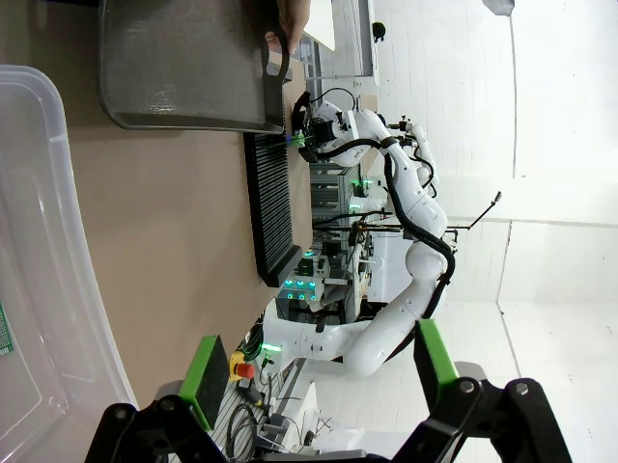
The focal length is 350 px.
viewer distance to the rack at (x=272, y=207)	771 millimetres
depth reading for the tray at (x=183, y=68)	379 millimetres
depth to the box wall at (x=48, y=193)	200 millimetres
